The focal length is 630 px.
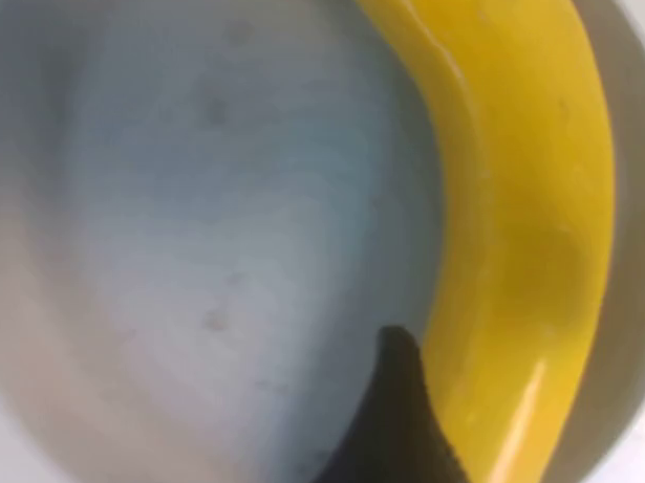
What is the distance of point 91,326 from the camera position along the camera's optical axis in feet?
0.633

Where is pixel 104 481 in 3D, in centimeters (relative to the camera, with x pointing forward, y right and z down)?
(20.4, -7.0, 7.7)

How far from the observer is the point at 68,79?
0.573ft

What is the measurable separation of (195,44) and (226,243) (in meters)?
0.056

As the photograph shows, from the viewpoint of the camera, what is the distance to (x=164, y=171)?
7.17 inches

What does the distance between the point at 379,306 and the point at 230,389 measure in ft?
0.175

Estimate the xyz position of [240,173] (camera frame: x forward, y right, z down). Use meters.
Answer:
(0.182, -0.023, -0.019)

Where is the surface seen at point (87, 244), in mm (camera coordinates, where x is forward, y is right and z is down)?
(187, -69, 1)

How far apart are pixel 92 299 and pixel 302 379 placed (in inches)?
2.67

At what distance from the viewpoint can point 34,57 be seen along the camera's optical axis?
167mm

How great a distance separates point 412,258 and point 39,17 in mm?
117

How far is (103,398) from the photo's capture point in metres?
0.198

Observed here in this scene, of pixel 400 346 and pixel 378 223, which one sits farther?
pixel 378 223

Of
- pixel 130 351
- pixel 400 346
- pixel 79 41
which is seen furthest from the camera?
pixel 130 351

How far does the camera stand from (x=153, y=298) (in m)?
0.191

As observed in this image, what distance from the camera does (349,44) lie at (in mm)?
173

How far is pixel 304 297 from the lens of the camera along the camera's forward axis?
19.0 centimetres

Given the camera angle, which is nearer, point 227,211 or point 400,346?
point 400,346

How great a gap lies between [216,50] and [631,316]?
141 mm

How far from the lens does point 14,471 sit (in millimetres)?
205

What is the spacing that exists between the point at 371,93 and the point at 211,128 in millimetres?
46

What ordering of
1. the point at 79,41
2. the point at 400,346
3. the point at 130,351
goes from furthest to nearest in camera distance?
the point at 130,351
the point at 79,41
the point at 400,346
